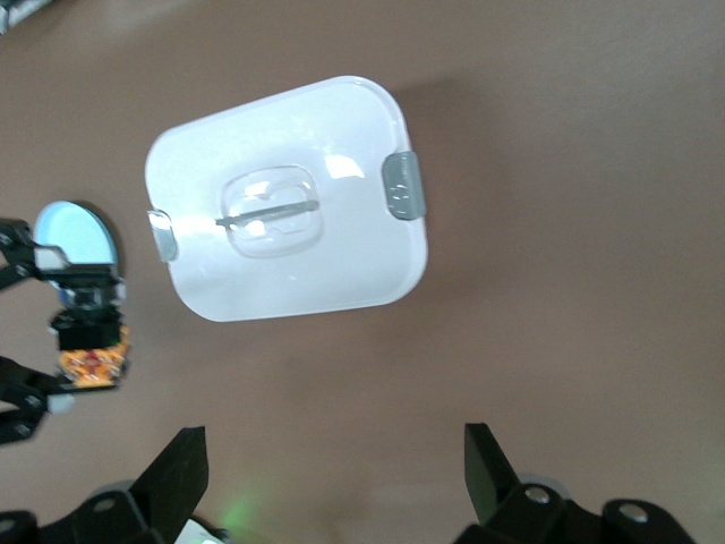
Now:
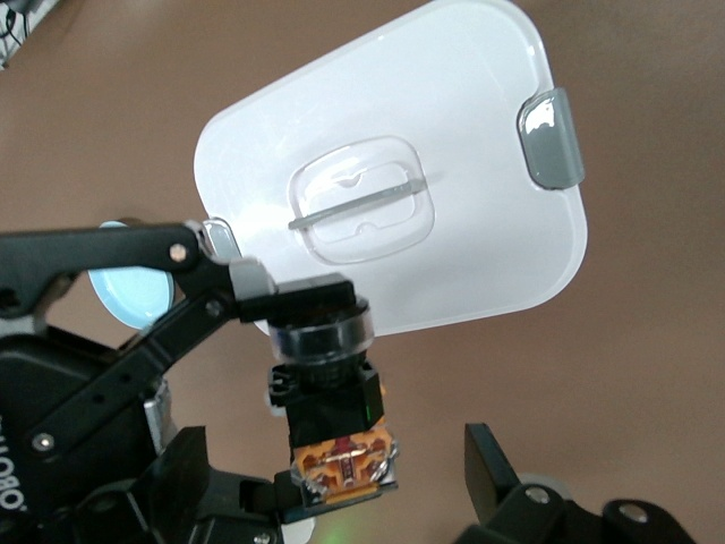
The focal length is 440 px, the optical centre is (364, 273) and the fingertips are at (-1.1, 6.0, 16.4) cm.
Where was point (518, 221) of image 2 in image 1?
[378, 239]
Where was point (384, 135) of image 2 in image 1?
[292, 165]
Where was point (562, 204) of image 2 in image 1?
[407, 231]
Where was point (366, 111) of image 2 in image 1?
[281, 146]
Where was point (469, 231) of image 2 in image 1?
[345, 243]
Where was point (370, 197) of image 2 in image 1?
[279, 209]
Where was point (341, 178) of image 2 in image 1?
[259, 192]
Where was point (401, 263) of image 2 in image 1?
[297, 261]
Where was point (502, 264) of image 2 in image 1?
[365, 269]
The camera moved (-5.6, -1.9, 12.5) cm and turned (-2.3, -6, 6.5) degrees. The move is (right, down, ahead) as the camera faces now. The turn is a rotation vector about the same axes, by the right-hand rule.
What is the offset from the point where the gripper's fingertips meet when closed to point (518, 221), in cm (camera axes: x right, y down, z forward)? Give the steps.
Same point in image 1: (378, 239)
Lens distortion: small
Corrected for the turn = (378, 239) rotated by (2.3, 6, -6.5) degrees = (419, 217)
Disparity in x = 419 - 518 = -99 px
Pixels from centre = 419 - 364 = 55 px
Depth = (focal length × move right - pixels from centre × move ahead) / disparity = (440 × (-5.6) - 55 × 12.5) / (-99) = (-2464 - 687.5) / (-99) = -3151.5 / (-99) = 31.8 cm
Right of the camera = (x - centre x) × depth / focal length = (518 - 364) × 31.8 / 440 = 11.1 cm
Down from the camera = (y - centre y) × depth / focal length = (221 - 273) × 31.8 / 440 = -3.8 cm
Offset = (right, down, depth) - fingertips = (11.1, -3.8, 31.8) - (-1.1, 6.0, 16.4) = (12.2, -9.8, 15.4) cm
If I closed now, would that point be between the fingertips? no
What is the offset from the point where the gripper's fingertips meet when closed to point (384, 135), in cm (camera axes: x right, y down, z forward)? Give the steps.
Same point in image 1: (292, 165)
Lens distortion: small
Corrected for the turn = (292, 165) rotated by (2.3, 6, -6.5) degrees = (325, 154)
Disparity in x = 325 - 384 = -59 px
Pixels from centre = 325 - 364 = -39 px
Depth = (focal length × move right - pixels from centre × move ahead) / disparity = (440 × (-5.6) - (-39) × 12.5) / (-59) = (-2464 - (-487.5)) / (-59) = -1976.5 / (-59) = 33.5 cm
Right of the camera = (x - centre x) × depth / focal length = (384 - 364) × 33.5 / 440 = 1.5 cm
Down from the camera = (y - centre y) × depth / focal length = (135 - 273) × 33.5 / 440 = -10.5 cm
Offset = (right, down, depth) - fingertips = (1.5, -10.5, 33.5) - (-1.1, 6.0, 16.4) = (2.6, -16.5, 17.1) cm
If I closed now, would that point be between the fingertips? no
